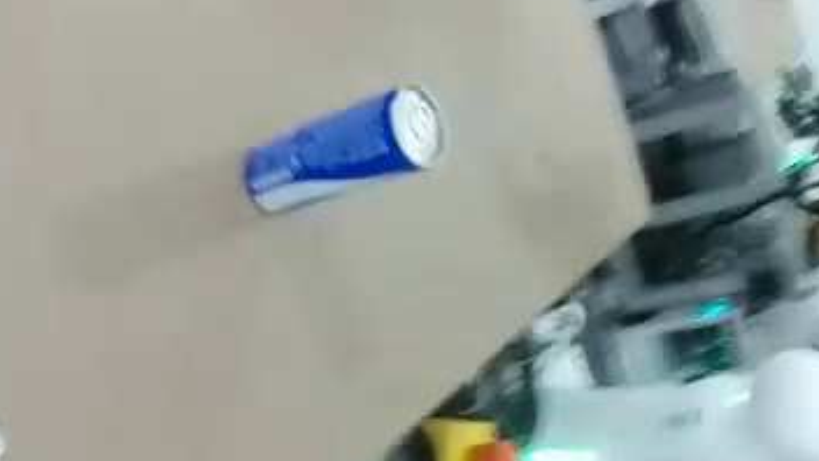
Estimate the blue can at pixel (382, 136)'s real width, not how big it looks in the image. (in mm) Roughly 46 mm.
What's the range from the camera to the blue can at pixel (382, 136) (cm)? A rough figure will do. It's roughly 47 cm from the lens.
